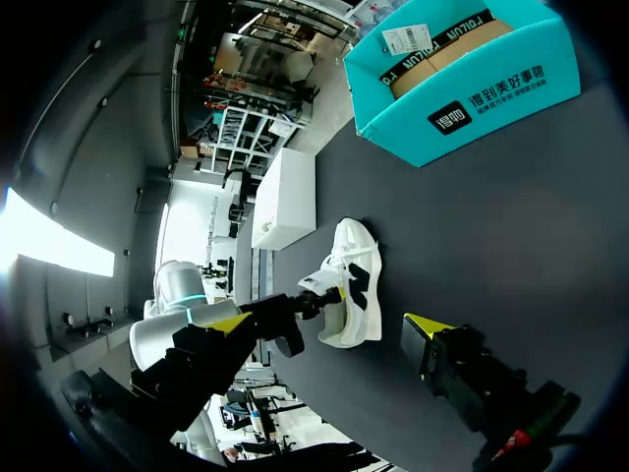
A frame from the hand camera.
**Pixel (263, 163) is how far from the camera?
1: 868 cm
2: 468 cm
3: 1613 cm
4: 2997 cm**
2: 468 cm

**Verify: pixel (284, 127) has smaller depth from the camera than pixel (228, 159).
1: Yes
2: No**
1: Yes

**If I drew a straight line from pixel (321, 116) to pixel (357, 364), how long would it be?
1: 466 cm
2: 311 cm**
2: 311 cm

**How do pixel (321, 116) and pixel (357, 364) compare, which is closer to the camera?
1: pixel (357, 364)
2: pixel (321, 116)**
1: pixel (357, 364)

